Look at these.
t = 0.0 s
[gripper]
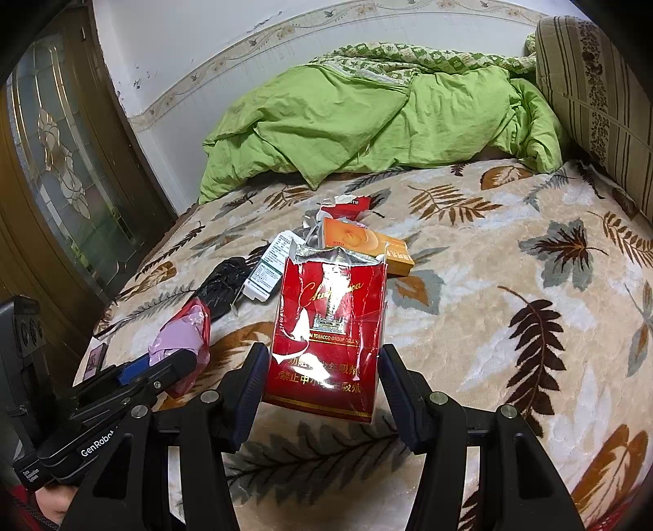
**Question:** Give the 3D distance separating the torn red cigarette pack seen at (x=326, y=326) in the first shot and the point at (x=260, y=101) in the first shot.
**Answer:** 658 millimeters

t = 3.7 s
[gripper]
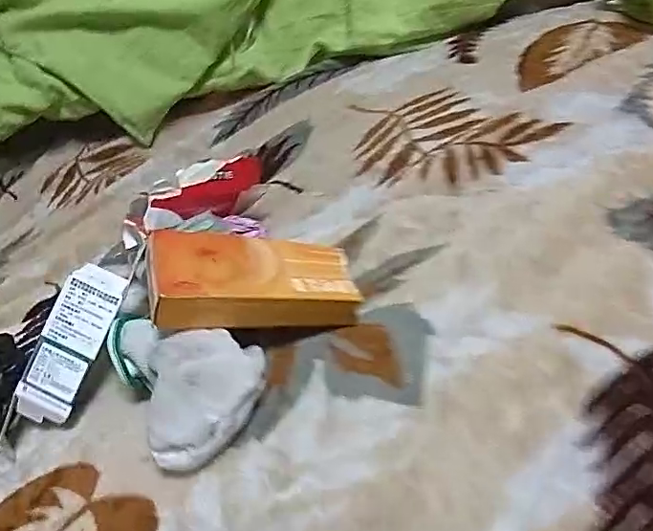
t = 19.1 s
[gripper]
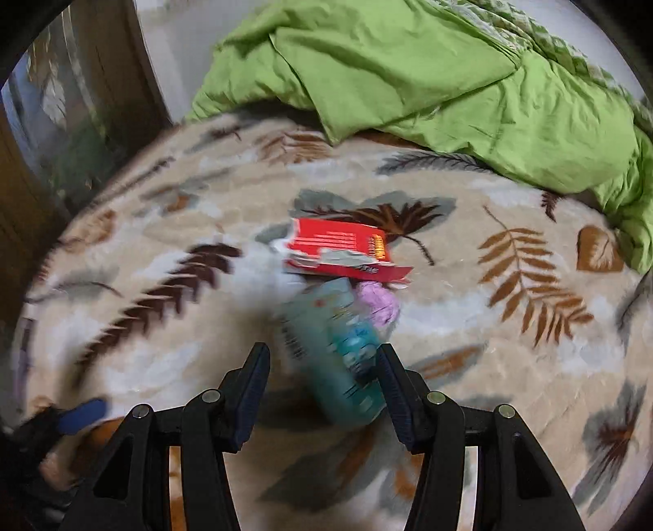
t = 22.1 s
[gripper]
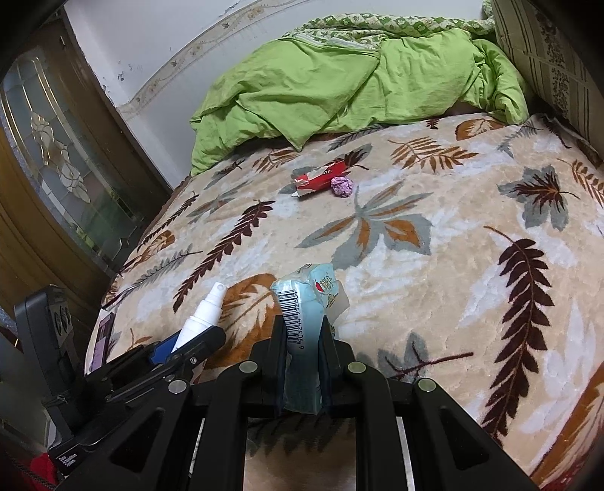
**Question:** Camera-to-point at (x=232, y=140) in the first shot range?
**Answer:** 596 millimeters

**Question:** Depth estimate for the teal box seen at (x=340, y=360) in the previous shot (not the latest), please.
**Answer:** 116 millimeters

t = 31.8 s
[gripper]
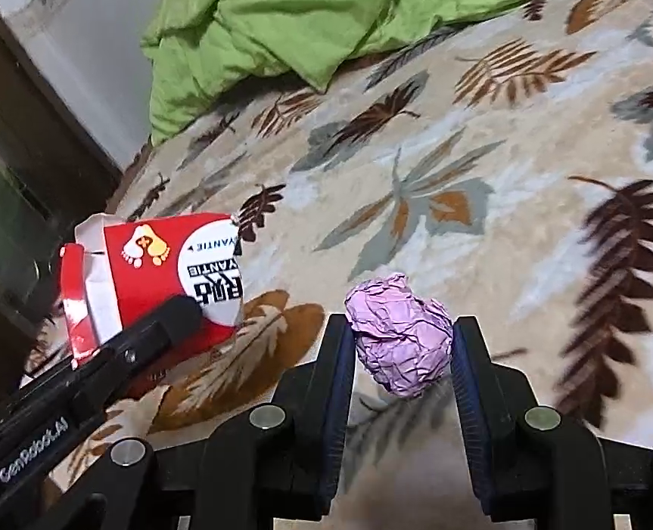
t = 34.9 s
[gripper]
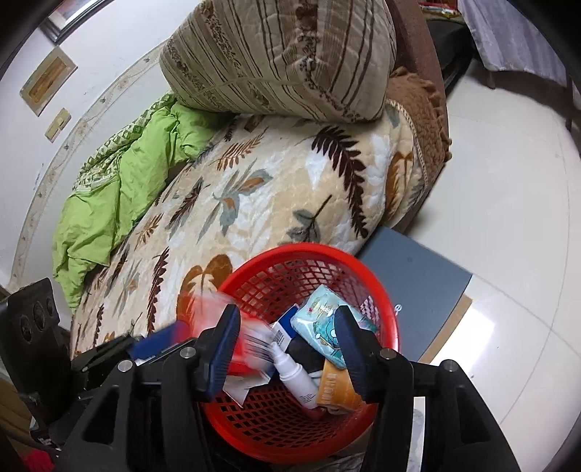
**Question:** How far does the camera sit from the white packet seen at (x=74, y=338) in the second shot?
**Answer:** 297 millimeters

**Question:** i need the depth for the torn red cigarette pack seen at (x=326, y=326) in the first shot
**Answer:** 115 millimeters

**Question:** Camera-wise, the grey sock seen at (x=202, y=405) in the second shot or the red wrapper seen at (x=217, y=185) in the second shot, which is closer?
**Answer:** the grey sock

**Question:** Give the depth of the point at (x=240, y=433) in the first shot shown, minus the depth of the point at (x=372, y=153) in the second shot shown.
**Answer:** -354 millimeters

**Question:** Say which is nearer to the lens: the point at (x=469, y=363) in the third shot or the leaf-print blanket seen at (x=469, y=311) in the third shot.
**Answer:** the point at (x=469, y=363) in the third shot

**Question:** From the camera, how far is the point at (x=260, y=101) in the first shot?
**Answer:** 519 millimeters

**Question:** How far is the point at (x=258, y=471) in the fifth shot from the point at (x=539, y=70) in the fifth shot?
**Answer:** 453 millimeters

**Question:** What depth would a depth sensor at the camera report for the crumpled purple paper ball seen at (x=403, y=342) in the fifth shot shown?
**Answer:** 117 millimeters

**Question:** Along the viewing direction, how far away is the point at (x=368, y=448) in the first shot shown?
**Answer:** 145 millimeters

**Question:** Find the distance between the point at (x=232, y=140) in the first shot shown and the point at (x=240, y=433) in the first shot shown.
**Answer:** 729 millimeters

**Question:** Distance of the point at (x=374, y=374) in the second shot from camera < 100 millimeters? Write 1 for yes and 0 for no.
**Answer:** 0

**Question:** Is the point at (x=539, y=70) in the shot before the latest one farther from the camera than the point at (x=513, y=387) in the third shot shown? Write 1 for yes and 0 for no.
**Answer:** 1

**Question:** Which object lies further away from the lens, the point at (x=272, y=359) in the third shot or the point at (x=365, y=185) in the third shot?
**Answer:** the point at (x=365, y=185) in the third shot

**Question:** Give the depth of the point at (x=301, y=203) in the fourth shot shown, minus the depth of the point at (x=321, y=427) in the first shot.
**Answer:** 176 millimeters

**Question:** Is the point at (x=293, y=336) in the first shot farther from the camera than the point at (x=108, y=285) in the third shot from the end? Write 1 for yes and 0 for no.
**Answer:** 0

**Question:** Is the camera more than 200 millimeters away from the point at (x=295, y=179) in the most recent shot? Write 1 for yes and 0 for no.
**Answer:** 1

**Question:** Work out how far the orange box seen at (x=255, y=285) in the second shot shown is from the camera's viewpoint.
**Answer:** 268 millimeters

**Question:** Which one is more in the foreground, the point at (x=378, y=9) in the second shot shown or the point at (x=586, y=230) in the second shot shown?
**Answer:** the point at (x=586, y=230) in the second shot shown

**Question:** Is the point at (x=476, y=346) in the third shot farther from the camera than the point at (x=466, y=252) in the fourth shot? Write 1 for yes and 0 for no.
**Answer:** 0

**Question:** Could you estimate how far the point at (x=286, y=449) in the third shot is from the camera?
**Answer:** 125 millimeters

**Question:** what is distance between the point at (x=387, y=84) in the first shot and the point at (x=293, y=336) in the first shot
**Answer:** 617 millimeters

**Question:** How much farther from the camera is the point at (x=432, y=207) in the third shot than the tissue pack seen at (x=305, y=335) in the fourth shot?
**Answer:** 127 millimeters

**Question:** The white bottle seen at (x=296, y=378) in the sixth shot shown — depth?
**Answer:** 221 millimeters

